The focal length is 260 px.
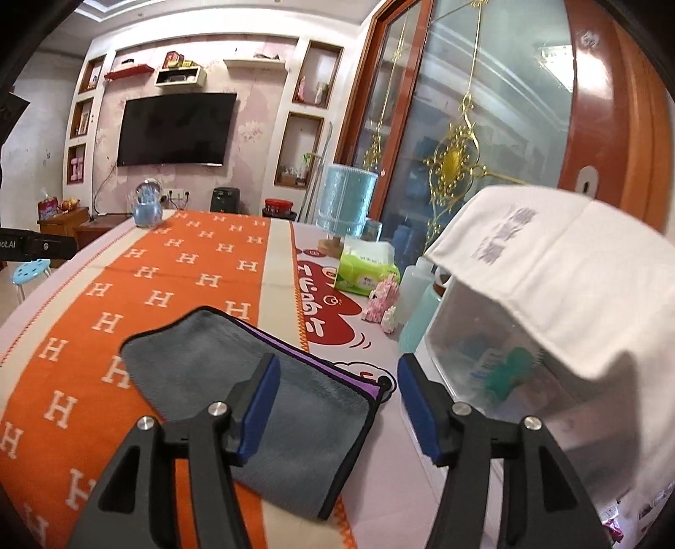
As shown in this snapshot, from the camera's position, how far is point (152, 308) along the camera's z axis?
0.35 metres

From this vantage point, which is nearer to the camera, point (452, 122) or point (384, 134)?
point (452, 122)

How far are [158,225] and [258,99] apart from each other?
65.20 inches

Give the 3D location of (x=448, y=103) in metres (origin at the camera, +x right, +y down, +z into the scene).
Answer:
(0.288, -0.489, 0.499)

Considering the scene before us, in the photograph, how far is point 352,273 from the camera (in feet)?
1.77

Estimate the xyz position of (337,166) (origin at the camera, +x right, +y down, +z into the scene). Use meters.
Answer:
(-0.004, -0.323, 0.619)

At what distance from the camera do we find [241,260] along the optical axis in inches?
22.73

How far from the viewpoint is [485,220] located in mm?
186

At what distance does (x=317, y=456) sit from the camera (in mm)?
207

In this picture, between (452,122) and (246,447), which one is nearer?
(246,447)

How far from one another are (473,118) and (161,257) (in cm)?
78.4

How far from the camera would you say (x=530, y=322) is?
0.375 ft

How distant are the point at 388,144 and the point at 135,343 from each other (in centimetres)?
91.3

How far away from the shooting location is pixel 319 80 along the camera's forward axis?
158.8 cm

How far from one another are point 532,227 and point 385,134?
1.03 m

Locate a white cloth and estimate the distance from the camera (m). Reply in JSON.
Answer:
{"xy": [549, 270], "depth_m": 0.119}

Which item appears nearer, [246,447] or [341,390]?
[246,447]

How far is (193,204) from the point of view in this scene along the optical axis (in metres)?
1.92
